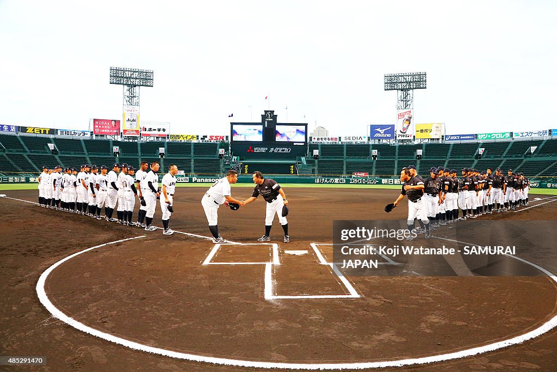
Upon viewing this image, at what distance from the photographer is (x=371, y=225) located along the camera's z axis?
44.7 feet

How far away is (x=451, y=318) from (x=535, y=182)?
46.9 m

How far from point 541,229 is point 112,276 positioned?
1447 centimetres

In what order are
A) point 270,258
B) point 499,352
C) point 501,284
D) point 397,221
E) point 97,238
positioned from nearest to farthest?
point 499,352 < point 501,284 < point 270,258 < point 97,238 < point 397,221

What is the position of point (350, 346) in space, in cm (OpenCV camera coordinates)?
(85, 191, 400)

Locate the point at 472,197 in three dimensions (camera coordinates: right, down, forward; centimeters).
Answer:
(945, 56, 1636)

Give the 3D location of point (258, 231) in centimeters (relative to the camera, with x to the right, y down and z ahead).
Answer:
(-71, 164, 1209)

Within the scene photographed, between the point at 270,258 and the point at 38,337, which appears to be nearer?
the point at 38,337

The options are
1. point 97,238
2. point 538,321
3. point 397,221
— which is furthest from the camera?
point 397,221

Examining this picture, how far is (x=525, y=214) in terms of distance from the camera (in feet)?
55.6

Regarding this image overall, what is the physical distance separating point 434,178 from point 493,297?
711 cm

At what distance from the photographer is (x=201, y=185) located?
4688 cm

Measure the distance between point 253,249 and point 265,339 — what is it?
4987 millimetres

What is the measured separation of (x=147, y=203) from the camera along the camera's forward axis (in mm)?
11945

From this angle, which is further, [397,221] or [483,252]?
[397,221]

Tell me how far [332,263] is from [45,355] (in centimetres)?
545

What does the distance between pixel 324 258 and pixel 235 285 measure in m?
2.71

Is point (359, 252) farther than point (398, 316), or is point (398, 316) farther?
point (359, 252)

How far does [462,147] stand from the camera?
63781mm

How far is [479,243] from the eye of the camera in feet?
32.2

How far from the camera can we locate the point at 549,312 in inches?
195

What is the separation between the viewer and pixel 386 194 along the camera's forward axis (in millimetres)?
31578

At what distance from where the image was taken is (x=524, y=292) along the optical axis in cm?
580
